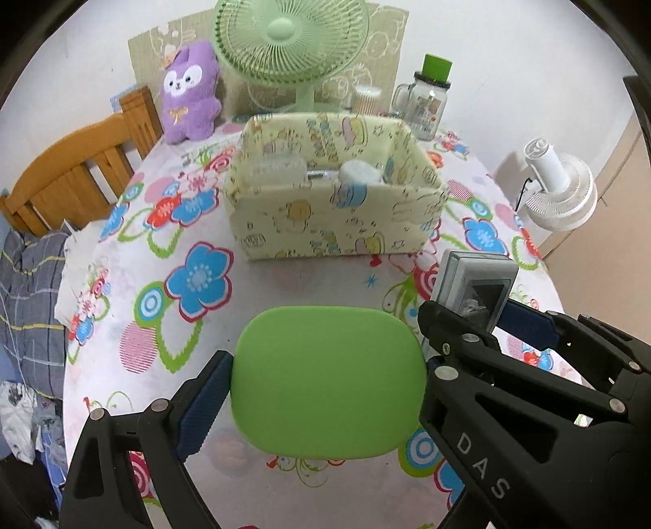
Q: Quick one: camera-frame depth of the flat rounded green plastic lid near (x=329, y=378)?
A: Maybe 10.4 cm.
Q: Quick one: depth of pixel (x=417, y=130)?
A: Maybe 40.8 cm.
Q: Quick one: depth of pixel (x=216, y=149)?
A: Maybe 37.6 cm.
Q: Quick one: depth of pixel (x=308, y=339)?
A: Maybe 11.2 cm.
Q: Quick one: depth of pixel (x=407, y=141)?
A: Maybe 25.3 cm.
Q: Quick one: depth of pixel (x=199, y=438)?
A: Maybe 7.1 cm.
